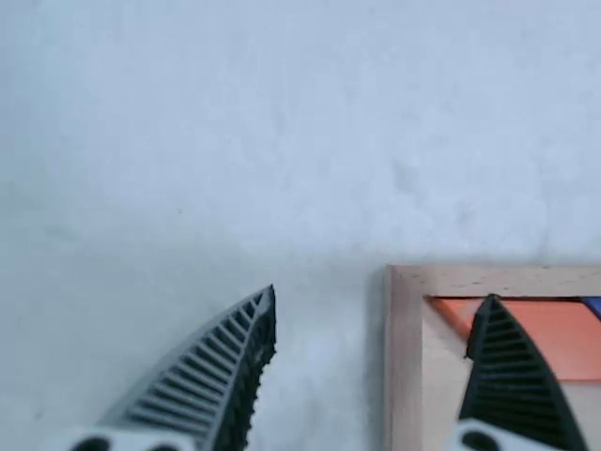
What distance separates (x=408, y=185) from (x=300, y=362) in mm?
69

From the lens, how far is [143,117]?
0.14 meters

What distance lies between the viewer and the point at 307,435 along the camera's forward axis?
13.6 cm

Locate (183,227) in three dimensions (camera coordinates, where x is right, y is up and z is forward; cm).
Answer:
(-3.8, -0.1, 13.7)

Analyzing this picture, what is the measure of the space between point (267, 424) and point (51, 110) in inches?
4.78

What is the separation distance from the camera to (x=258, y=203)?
14.0 cm

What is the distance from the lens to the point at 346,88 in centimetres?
14.5

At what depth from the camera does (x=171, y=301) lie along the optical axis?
135mm

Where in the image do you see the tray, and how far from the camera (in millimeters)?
(404, 357), 140 millimeters

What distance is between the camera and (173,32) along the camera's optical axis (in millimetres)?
141

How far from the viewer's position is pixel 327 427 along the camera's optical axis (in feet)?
0.45

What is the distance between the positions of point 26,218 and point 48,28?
6.2 centimetres

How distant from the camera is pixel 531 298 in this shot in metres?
0.14

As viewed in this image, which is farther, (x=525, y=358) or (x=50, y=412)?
(x=50, y=412)

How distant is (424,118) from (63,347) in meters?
0.14

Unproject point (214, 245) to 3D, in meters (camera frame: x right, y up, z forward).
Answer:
(-0.028, -0.007, 0.138)

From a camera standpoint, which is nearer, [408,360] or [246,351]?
[246,351]

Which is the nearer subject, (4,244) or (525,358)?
(525,358)
